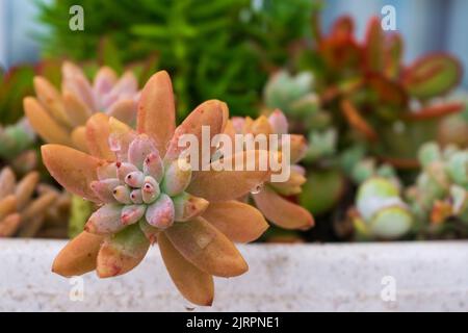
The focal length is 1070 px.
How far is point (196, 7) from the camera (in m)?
0.557
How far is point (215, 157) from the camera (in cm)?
35.5
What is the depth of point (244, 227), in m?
0.352
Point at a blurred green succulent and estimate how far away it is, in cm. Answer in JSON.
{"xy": [381, 211], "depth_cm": 46.1}
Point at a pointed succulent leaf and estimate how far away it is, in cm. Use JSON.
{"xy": [236, 221], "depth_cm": 35.2}
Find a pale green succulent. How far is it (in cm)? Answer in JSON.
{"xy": [295, 99], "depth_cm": 52.7}
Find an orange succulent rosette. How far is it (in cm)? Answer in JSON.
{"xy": [158, 196], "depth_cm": 33.6}
